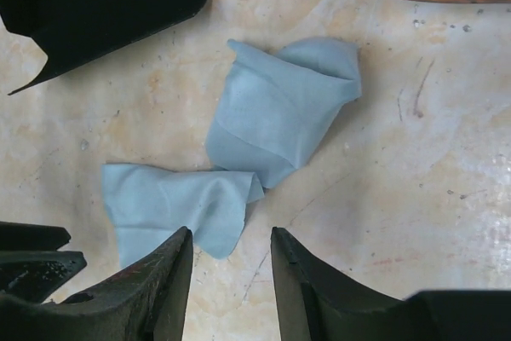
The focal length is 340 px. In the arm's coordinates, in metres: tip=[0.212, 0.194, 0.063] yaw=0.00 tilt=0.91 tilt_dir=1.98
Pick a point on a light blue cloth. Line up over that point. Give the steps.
Light blue cloth: pixel (280, 101)
Where the gripper would land: (276, 216)
Gap right in the image ≈ 0.006 m
Gap up in the image ≈ 0.064 m
Image right, in the arm's axes = (cos(yaw), sin(yaw)) = (cos(0.00), sin(0.00)) = (1.000, 0.000)
Image up, in the arm's axes = (-sin(yaw), cos(yaw)) = (0.000, 1.000)
Move = gap right * image right + gap up * image up = 0.006 * (1.000, 0.000) + 0.064 * (0.000, 1.000) = (0.006, 0.064) m
Goal = tip + move = (0.212, 0.194) + (0.006, 0.064) = (0.218, 0.258) m
Distance to move = sqrt(0.006^2 + 0.064^2) = 0.064 m
Lined up already (within 0.02 m)? 0.064 >= 0.02, so no
